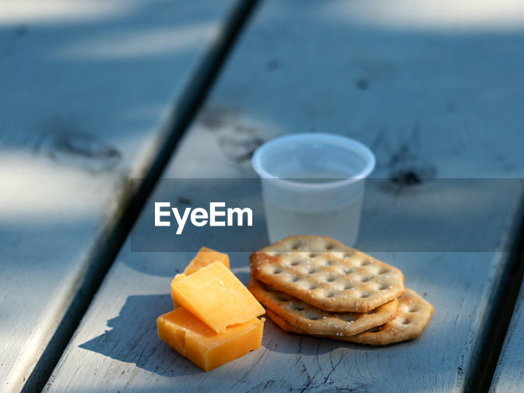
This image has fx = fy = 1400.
Q: Before I do anything, I need to know how wide the clear plastic cup at (313, 184) is. No need to be exact. Tell me briefly.
A: Looks like 4 centimetres.
Q: Measure the orange cheese slice at (208, 339) to the cup rim at (316, 138), straight line. No need to be exact. Tell me briefly.
A: They're about 11 centimetres apart.
Q: I need the length of the cup rim at (316, 138). No need to be exact. Tell me briefly.
A: Roughly 5 centimetres.
Q: The orange cheese slice at (208, 339) — how long is it? No need to be exact. Tell me briefly.
A: close to 4 centimetres
Q: What distance separates the orange cheese slice at (208, 339) from the camera? No need to be exact. Tell me briefly.
A: Close to 48 centimetres.
